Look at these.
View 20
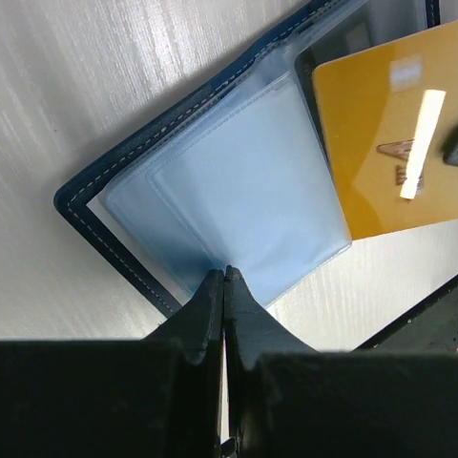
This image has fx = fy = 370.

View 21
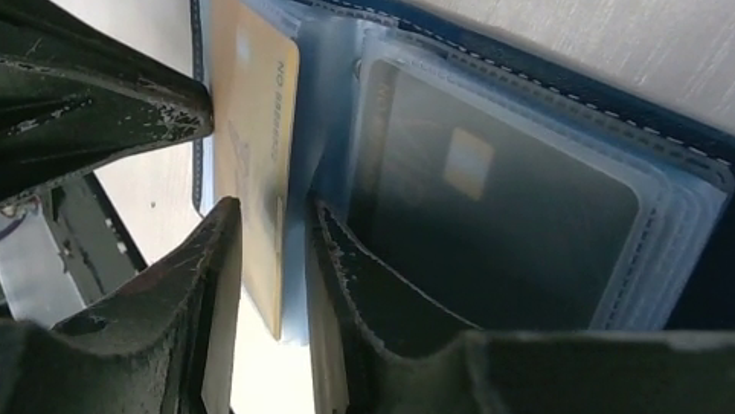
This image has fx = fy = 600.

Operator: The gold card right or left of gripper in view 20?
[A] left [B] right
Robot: B
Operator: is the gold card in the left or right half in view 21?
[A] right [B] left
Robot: B
